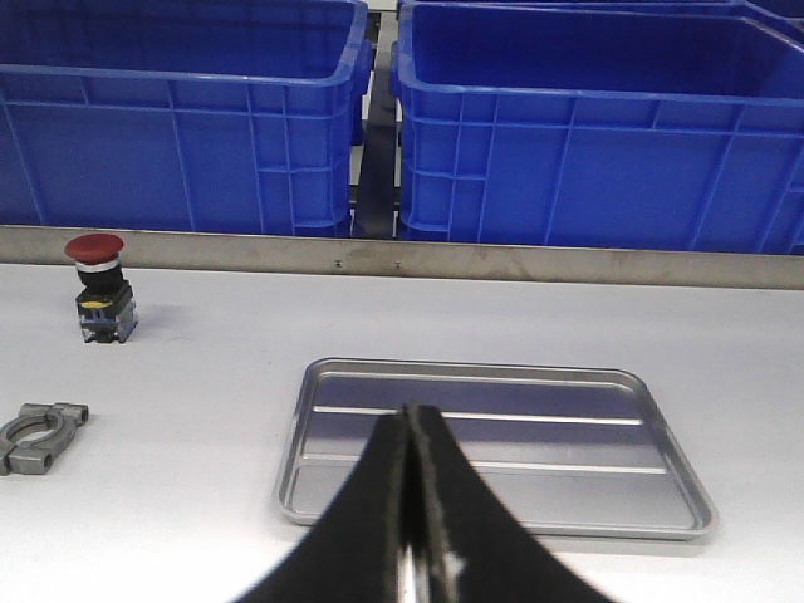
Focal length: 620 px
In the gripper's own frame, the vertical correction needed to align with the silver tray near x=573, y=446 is 6.2 inches down.
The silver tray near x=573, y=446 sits 11.7 inches from the gripper's fingertips.
